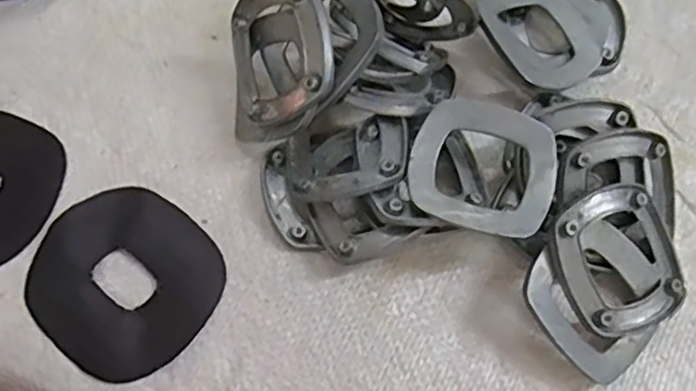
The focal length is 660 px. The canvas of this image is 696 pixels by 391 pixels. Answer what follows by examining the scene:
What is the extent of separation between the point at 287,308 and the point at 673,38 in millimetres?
247

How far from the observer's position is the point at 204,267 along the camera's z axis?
0.964 ft

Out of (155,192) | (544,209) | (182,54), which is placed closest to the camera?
(544,209)

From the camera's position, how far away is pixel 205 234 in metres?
0.30

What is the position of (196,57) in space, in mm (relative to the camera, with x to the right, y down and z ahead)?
(-78, -71, 337)

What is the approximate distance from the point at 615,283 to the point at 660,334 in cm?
2.9

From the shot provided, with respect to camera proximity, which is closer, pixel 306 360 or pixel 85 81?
pixel 306 360

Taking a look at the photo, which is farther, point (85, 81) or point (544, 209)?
point (85, 81)

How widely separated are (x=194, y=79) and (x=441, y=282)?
0.16m

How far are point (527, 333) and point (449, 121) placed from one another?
99mm

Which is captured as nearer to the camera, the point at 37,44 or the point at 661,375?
the point at 661,375

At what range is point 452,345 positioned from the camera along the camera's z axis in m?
0.29

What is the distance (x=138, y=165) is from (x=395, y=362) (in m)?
0.15

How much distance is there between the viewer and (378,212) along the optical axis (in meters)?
0.28

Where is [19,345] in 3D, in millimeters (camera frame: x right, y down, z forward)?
(-140, 64, 281)

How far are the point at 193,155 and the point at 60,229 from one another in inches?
2.69

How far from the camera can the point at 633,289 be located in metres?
0.29

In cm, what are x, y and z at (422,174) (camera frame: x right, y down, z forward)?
(3.2, -0.9, 28.2)

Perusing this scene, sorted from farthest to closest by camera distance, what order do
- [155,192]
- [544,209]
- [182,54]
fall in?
1. [182,54]
2. [155,192]
3. [544,209]

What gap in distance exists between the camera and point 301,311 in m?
0.29

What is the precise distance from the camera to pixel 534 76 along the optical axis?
12.29 inches

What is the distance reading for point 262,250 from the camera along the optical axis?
0.982 ft

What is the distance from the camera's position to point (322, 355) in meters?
0.28
